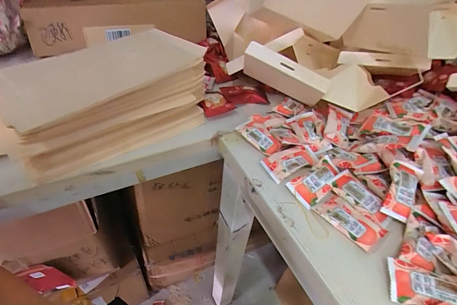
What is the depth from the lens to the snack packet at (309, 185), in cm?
33.2
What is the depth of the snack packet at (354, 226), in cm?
29.8
